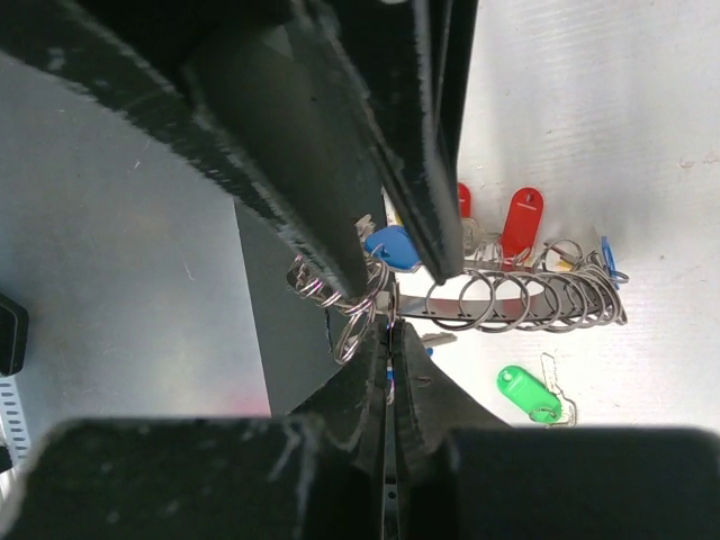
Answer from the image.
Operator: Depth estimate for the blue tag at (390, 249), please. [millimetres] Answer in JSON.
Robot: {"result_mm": 172}
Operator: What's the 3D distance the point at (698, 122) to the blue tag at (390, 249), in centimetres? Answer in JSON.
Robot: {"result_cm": 21.6}
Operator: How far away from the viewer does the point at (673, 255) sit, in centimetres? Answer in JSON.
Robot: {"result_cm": 27.7}
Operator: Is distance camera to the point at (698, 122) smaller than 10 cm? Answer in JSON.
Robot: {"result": false}
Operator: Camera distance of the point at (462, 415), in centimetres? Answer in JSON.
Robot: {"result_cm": 7.7}
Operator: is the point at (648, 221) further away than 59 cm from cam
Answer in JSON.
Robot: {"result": false}
